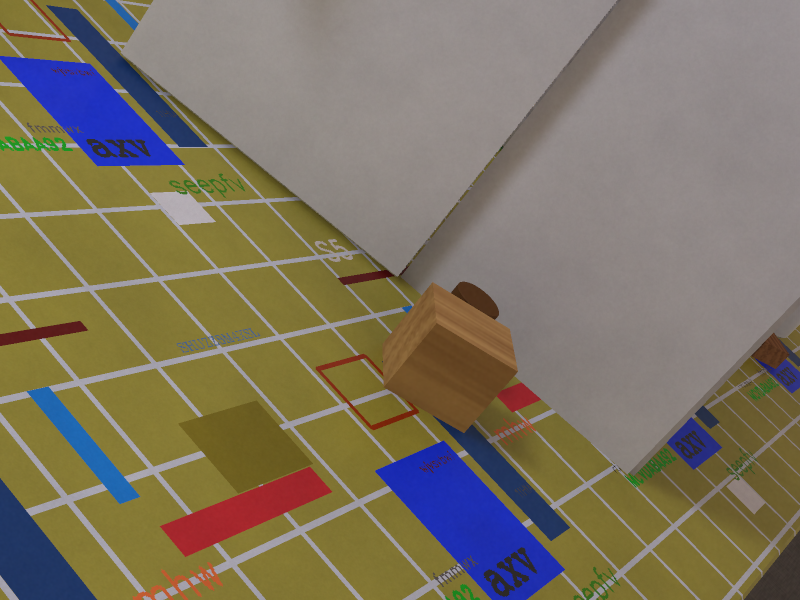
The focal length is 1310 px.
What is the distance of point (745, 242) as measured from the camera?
2.066 feet

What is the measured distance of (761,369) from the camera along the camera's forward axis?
3.179ft

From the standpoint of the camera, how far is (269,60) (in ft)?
2.181

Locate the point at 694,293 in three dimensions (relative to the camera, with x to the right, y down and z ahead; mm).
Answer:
(145, -3, 644)

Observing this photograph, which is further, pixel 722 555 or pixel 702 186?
pixel 722 555

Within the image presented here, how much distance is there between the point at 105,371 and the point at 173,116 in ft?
0.774

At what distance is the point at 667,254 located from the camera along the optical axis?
25.34 inches

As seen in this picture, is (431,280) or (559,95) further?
(431,280)

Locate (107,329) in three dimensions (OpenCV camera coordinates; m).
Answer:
(-0.110, 0.011, 0.490)

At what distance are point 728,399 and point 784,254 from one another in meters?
0.262

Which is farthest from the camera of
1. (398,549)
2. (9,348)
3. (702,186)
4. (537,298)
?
(537,298)

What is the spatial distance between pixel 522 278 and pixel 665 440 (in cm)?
11.1

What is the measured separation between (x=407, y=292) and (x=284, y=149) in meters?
0.098

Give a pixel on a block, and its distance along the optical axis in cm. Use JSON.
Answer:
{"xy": [448, 358], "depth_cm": 58.1}

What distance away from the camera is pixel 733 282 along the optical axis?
2.088 ft

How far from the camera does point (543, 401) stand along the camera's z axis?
2.242 feet

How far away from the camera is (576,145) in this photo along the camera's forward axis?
25.41 inches

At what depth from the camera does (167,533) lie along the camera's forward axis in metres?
0.423
